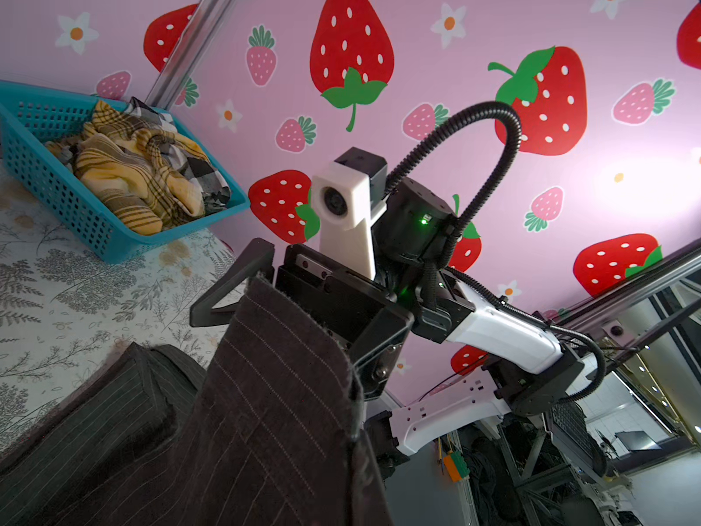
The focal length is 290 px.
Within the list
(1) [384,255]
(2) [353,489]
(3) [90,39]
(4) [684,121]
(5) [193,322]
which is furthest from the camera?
(4) [684,121]

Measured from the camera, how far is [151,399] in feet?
1.265

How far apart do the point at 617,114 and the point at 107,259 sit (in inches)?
36.66

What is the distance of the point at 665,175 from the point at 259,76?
33.60 inches

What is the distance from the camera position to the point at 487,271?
71.7cm

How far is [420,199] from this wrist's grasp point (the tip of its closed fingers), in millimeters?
206

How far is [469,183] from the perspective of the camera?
652mm

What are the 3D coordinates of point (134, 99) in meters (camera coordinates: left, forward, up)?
(0.411, 0.575, 0.290)

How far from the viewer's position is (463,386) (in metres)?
0.476

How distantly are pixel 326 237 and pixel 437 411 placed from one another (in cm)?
38.8

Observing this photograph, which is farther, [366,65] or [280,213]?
[280,213]

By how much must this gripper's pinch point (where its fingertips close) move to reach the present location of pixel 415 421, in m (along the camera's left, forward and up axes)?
(-0.111, 0.401, -0.201)

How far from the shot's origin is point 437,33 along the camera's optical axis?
570 mm

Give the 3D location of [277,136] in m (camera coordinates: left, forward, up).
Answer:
(0.165, 0.674, 0.262)

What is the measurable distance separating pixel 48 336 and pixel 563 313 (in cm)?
97.7

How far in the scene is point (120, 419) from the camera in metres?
0.350

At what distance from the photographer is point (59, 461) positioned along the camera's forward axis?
29.6 centimetres

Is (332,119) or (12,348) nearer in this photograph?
(12,348)

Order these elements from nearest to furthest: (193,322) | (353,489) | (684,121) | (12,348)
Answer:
(353,489), (193,322), (12,348), (684,121)

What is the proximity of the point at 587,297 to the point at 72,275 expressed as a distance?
1020mm

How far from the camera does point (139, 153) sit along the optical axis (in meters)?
0.532

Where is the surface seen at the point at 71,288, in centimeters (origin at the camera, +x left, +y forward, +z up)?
(38.6, 40.6, -3.3)

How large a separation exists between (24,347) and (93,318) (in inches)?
3.03

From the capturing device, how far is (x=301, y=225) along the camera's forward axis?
737 millimetres

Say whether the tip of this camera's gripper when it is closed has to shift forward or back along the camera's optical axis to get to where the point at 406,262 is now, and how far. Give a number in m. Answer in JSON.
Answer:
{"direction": "forward", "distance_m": 0.191}

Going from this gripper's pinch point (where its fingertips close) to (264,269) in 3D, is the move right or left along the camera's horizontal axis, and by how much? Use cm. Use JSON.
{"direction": "left", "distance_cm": 6.8}

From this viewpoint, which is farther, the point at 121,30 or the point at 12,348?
the point at 121,30
